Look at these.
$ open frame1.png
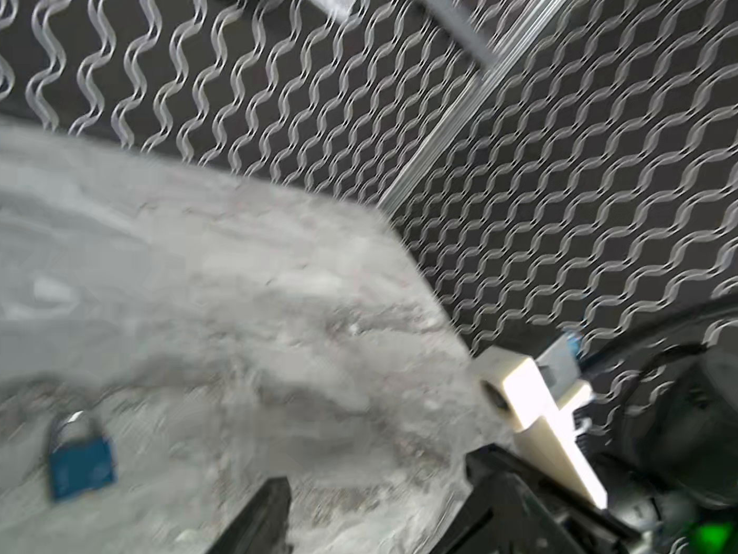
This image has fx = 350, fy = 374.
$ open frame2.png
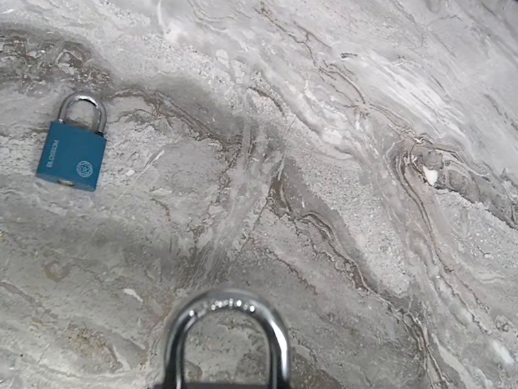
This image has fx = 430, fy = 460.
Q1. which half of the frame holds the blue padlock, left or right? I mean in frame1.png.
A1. Left

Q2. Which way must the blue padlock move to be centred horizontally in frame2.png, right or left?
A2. Right

